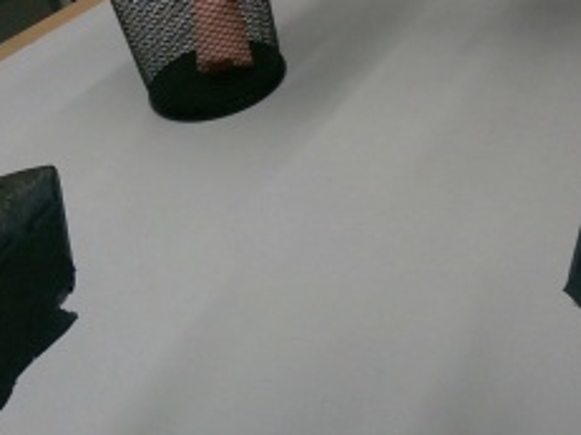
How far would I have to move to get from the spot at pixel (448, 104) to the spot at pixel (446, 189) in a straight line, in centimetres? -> 6.5 cm
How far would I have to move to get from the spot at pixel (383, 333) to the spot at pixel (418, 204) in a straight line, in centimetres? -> 6.3 cm
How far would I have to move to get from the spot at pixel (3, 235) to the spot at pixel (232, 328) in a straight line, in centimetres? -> 12.0 cm
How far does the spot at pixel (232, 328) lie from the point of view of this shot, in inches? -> 7.5 in
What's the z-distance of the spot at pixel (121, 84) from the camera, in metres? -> 0.352 m
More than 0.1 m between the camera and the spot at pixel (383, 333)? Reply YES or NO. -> YES
